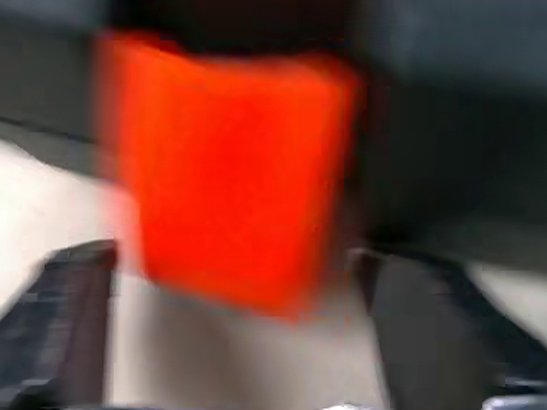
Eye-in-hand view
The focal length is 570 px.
Camera-to-spot at pixel (219,253) range? 91 mm.
is the spot at pixel (271,196) closer than 40 mm to the camera No.
So how far away from us is the spot at pixel (101,393) in this picture? 80 mm.
